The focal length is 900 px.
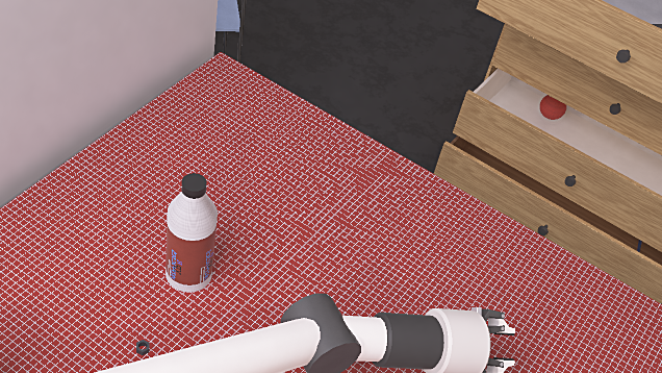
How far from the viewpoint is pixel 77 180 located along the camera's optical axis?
1279 mm

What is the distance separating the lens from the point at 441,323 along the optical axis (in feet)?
3.397

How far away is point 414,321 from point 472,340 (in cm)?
6.9

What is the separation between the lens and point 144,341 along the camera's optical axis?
1.103 m

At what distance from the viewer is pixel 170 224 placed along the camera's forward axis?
1.098 m

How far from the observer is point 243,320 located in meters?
1.158

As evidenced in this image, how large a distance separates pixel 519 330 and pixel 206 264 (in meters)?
0.429

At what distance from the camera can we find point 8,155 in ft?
3.995

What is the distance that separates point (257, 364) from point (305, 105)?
0.652 meters

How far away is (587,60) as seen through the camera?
6.332ft

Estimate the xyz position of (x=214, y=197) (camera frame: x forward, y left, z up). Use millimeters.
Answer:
(1298, 168, -16)

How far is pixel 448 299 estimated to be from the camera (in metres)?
1.234

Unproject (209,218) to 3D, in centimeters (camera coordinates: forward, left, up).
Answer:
(109.4, 14.8, -3.9)
